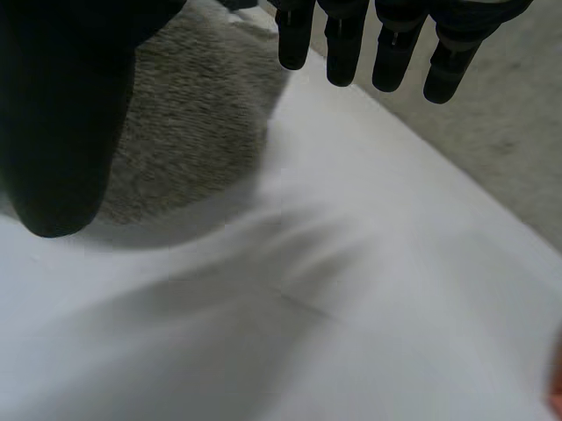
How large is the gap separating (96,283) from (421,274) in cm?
25.0

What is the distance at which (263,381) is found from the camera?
168mm

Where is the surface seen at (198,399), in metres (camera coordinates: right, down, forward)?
(-0.035, 0.084, 0.150)

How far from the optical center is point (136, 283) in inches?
6.96

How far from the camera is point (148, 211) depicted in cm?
21.5

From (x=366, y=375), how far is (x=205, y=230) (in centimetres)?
13.0

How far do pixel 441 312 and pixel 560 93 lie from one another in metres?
0.439

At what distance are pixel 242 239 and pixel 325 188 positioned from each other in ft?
0.412

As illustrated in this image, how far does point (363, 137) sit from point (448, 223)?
0.526ft

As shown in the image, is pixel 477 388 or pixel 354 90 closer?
pixel 477 388

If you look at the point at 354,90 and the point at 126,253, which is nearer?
the point at 126,253

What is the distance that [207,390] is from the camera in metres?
0.154

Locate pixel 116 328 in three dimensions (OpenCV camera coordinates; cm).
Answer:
(-7.4, 5.5, 15.8)

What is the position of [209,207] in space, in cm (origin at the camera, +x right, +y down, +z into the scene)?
(-4.8, 0.0, 24.1)

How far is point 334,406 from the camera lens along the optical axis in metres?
0.175

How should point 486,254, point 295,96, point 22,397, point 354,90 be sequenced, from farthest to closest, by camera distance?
1. point 354,90
2. point 295,96
3. point 486,254
4. point 22,397

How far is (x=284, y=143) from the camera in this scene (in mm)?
355

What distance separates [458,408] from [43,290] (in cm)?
24.0

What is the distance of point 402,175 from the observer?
444mm

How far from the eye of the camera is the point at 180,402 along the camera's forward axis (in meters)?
0.146

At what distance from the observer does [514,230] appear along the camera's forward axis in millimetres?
504

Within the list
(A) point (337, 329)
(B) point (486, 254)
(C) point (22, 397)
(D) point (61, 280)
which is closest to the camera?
(C) point (22, 397)

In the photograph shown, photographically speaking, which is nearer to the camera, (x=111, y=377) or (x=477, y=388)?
(x=111, y=377)
